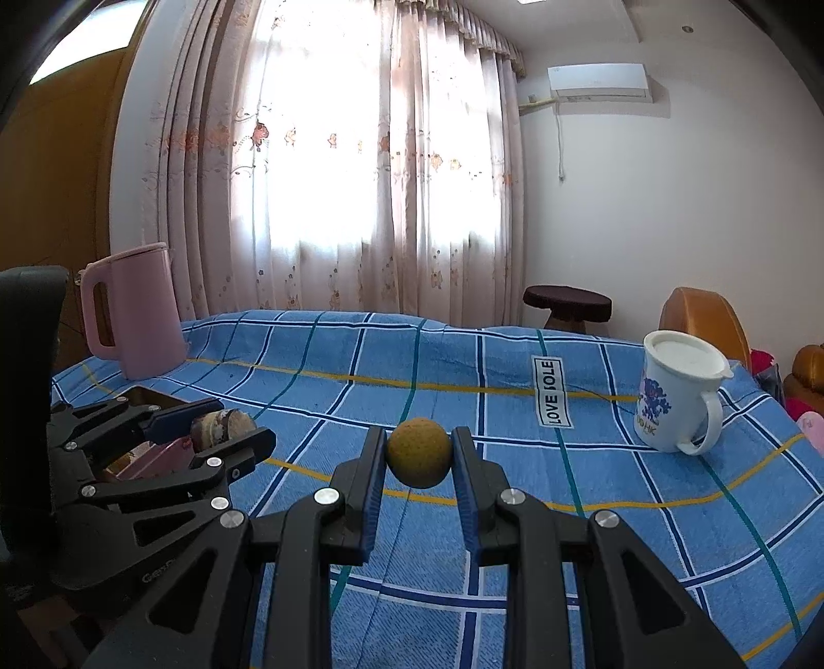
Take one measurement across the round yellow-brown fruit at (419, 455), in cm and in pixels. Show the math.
True span ≈ 2.6 cm
Edge pixels: (419, 417), (419, 488)
Span in the image = 488 − 417 = 71 px
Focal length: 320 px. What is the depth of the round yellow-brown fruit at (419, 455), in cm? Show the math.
Distance from the camera = focal length × true span ÷ span in the image = 320 × 2.6 ÷ 71 = 11.7 cm
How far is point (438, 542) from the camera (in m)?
0.173
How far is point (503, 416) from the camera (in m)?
0.306
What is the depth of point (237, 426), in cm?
14.7
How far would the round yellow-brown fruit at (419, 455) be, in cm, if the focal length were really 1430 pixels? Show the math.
Distance from the camera = focal length × true span ÷ span in the image = 1430 × 2.6 ÷ 71 = 52.4 cm
